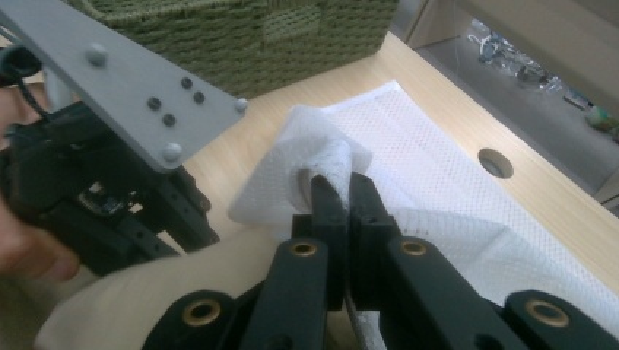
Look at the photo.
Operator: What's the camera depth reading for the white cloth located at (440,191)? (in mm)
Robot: 350 mm
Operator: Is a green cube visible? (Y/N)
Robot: N
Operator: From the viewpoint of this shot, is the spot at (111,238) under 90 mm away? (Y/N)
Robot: N
